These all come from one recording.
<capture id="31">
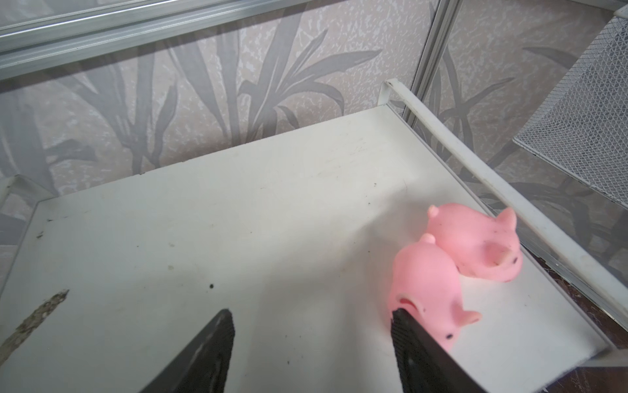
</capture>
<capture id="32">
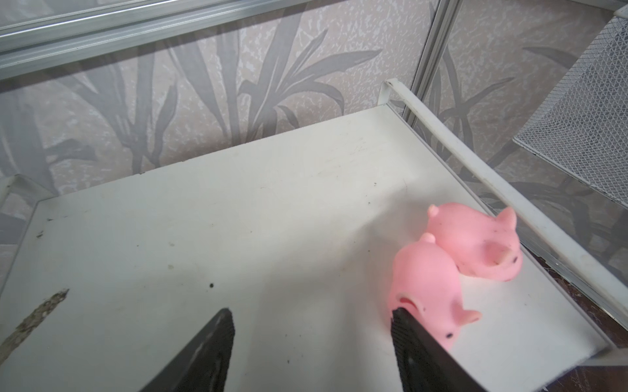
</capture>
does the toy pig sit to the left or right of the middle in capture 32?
right
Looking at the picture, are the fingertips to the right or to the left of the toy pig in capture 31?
left
